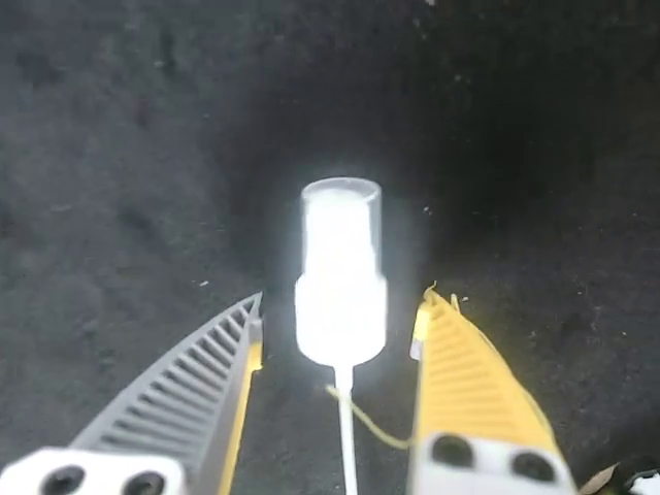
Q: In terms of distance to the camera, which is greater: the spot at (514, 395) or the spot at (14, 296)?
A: spot at (14, 296)
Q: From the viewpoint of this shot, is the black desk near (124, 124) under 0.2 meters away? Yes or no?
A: yes
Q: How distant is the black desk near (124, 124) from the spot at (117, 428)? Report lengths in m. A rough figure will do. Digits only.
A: 0.06
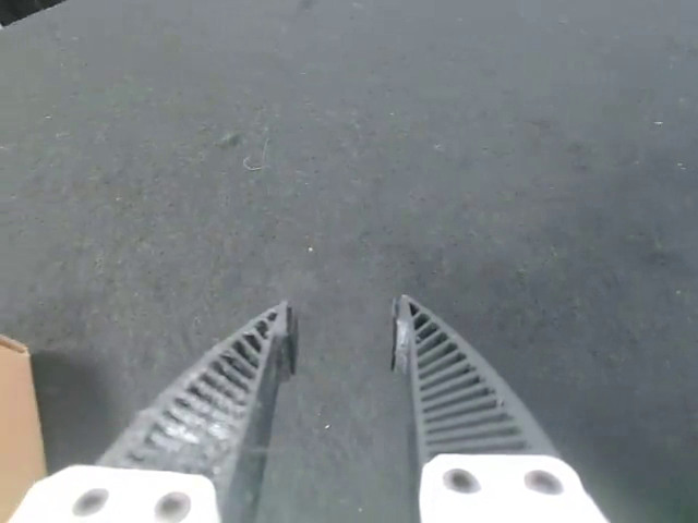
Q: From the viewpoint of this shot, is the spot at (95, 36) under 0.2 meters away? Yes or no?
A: no
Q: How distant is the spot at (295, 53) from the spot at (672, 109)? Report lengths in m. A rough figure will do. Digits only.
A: 0.20
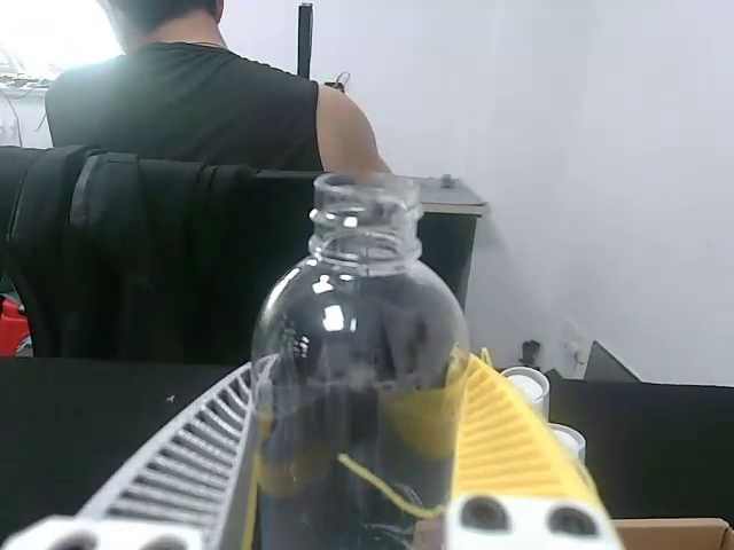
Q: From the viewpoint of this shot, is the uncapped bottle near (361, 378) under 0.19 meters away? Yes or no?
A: yes
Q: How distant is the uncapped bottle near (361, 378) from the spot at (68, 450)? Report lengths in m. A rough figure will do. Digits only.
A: 0.33
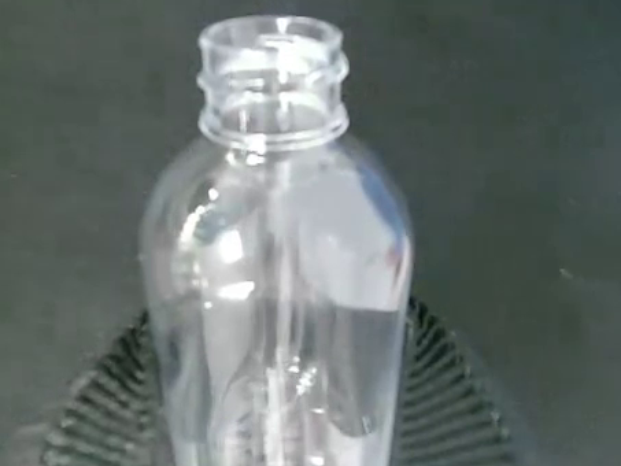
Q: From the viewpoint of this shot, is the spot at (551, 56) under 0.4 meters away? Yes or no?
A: yes
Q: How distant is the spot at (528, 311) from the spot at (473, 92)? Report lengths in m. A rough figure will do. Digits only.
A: 0.08
